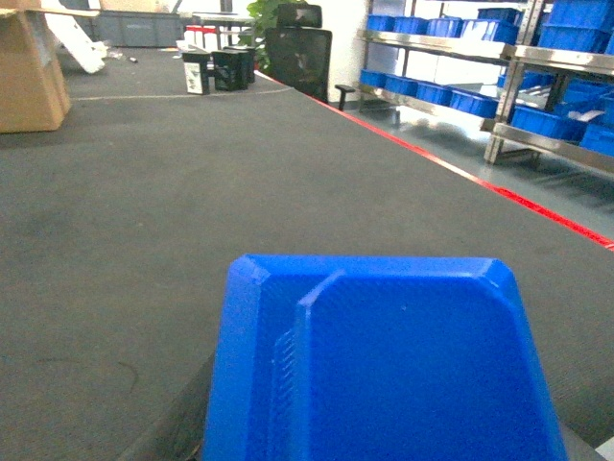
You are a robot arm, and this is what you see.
<question>Please tell me the depth of the spot at pixel (495, 284) as seen from the camera. Measure in millimeters.</question>
<answer>67</answer>
<question>Locate a cardboard box and estimate the distance from the camera (millimeters). Don't guess: give N/A if it isn't shown.</question>
<answer>(29, 72), 846 mm</answer>
<question>Which object has the greater depth, the spot at pixel (171, 367) or the spot at pixel (291, 349)?</question>
<answer>spot at pixel (171, 367)</answer>
